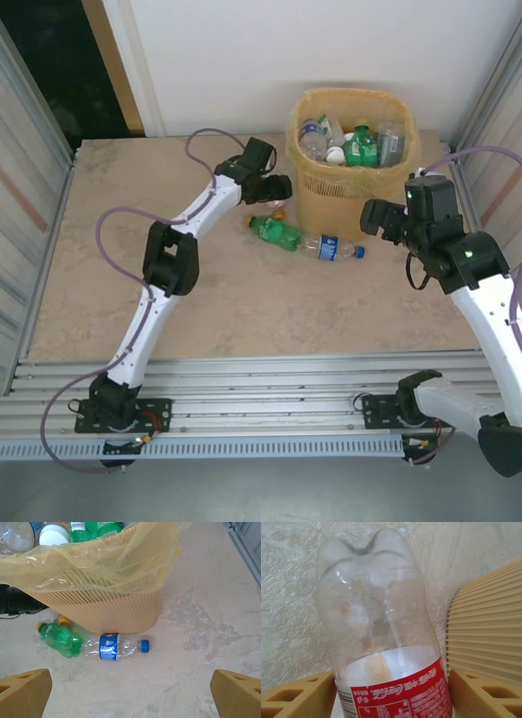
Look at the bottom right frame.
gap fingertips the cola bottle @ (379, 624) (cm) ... 3.7
